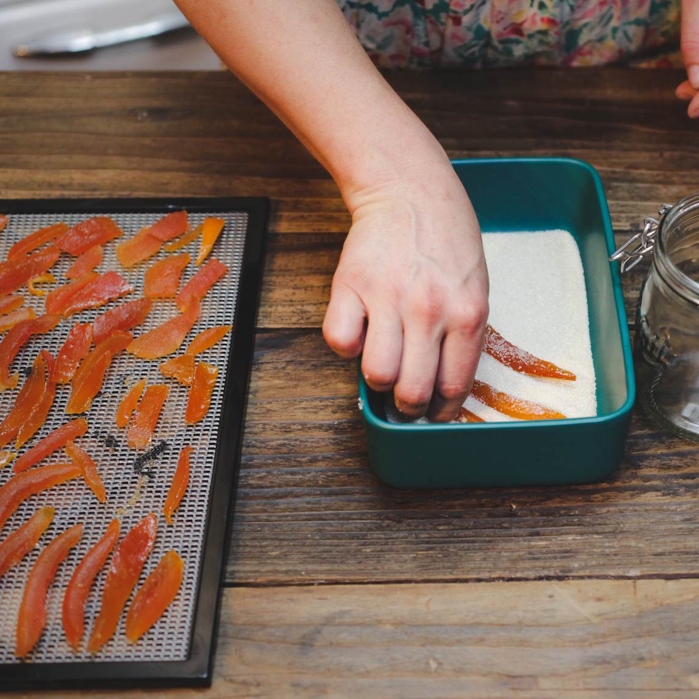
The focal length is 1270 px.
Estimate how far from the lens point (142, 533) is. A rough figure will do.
65 centimetres.
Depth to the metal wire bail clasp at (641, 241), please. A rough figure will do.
71 centimetres.
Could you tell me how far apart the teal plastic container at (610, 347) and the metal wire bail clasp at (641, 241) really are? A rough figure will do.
7 centimetres.
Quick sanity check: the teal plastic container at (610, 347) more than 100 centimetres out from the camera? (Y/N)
N.
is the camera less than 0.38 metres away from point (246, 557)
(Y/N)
N.
